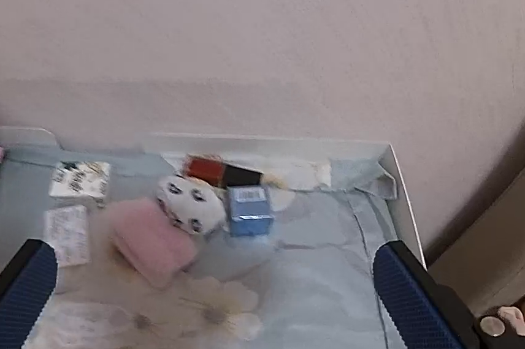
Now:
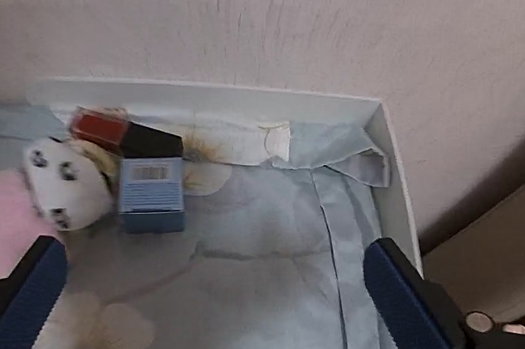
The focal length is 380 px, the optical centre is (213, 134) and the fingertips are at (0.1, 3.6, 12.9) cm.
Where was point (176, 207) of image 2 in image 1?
[269, 216]
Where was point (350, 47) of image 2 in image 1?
[366, 107]
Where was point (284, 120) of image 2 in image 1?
[326, 159]
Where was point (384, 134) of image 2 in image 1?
[392, 164]
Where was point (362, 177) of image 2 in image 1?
[380, 193]
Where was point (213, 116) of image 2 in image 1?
[279, 158]
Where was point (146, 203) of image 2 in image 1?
[249, 214]
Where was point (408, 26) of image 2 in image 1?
[404, 94]
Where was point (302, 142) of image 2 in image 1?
[339, 173]
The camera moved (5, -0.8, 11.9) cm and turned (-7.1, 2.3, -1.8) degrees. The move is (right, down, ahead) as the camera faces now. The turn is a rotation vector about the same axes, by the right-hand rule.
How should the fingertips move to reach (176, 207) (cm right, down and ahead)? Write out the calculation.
Same point in image 1: (269, 216)
Lens distortion: small
With the camera's turn undone = (269, 216) rotated by (7.1, -2.3, 1.8) degrees = (251, 169)
Disparity in x = 251 - 176 = 75 px
Pixels from centre = 251 - 213 = 38 px
Depth = (focal length * move right - pixels from centre * move ahead) / disparity = (380 * 5 - 38 * 11.9) / 75 = (1900 - 452.2) / 75 = 1447.8 / 75 = 19.3 cm
Right of the camera = (x - centre x) * depth / focal length = (176 - 213) * 19.3 / 380 = -1.9 cm
Down from the camera = (y - centre y) * depth / focal length = (207 - 134) * 19.3 / 380 = 3.7 cm
From the fingertips = (right, down, depth) - fingertips = (-1.9, 3.7, 19.3) - (0.1, 3.6, 12.9) = (-2.0, 0.1, 6.4) cm
Is that point where the fingertips would close? no
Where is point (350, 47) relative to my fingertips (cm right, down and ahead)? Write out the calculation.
Same point in image 1: (366, 107)
Lens distortion: too large to triangulate
Estimated depth ~ 20.0 cm
Right of the camera ~ 7.7 cm
Down from the camera ~ -4.9 cm
From the fingertips = (right, down, depth) - fingertips = (7.7, -4.9, 20.0) - (0.1, 3.6, 12.9) = (7.6, -8.5, 7.1) cm
Is that point where the fingertips would close? no
